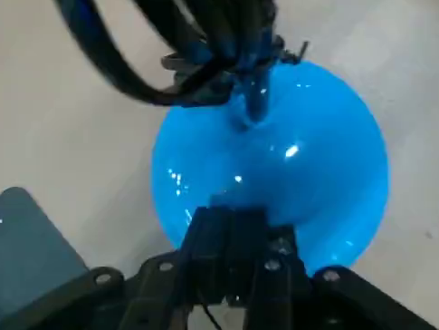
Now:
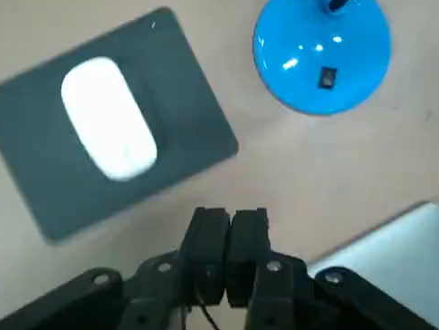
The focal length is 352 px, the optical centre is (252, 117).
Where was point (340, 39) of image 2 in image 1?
[290, 152]
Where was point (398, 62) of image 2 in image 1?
[403, 154]
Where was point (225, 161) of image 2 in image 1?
out of view
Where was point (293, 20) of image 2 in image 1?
[202, 149]
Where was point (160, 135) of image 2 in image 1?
out of view
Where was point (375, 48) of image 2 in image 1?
[353, 149]
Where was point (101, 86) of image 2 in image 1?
out of view
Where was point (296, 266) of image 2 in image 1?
on the gripper
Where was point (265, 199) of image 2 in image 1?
out of view
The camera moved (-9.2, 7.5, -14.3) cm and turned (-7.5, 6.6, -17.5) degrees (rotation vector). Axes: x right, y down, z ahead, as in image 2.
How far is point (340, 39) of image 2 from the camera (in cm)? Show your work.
Match in image 1: (290, 152)
Lens distortion: small
With the camera's turn undone = (290, 152) rotated by (7.5, -6.6, 17.5) degrees = (245, 110)
Parallax in x = 245 - 340 = -95 px
Pixels from centre = 245 - 252 = -7 px
Depth = (focal length × move right - pixels from centre × move ahead) / parallax = (352 × (-9.2) - (-7) × (-14.3)) / (-95) = (-3238.4 - 100.1) / (-95) = -3338.5 / (-95) = 35.1 cm
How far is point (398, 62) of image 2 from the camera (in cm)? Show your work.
Match in image 1: (403, 154)
Lens distortion: small
With the camera's turn undone = (403, 154) rotated by (7.5, -6.6, 17.5) degrees = (346, 143)
Parallax in y = 143 - 62 = 81 px
Pixels from centre = 143 - 117 = 26 px
Depth = (focal length × move down - pixels from centre × move ahead) / parallax = (352 × 7.5 - 26 × (-14.3)) / 81 = (2640 - (-371.8)) / 81 = 3011.8 / 81 = 37.2 cm
